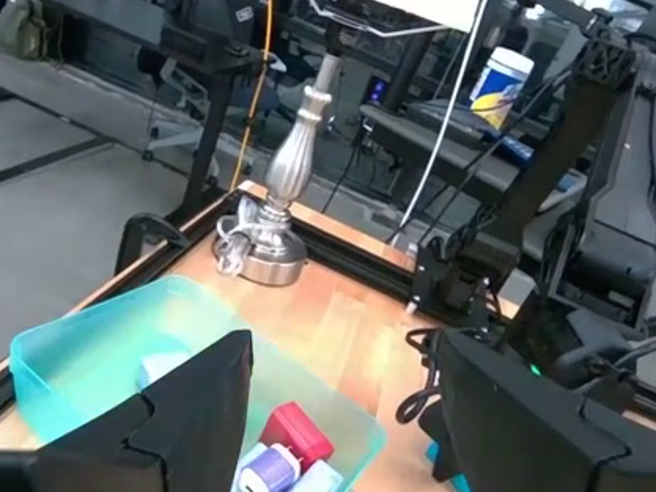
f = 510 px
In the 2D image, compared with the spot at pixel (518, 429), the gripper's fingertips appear higher.
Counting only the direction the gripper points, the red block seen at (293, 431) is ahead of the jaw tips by 10 in.
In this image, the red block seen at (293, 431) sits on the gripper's left.
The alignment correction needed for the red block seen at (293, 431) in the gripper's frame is 1 in left and 8 in down.
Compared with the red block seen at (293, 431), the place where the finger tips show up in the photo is higher.
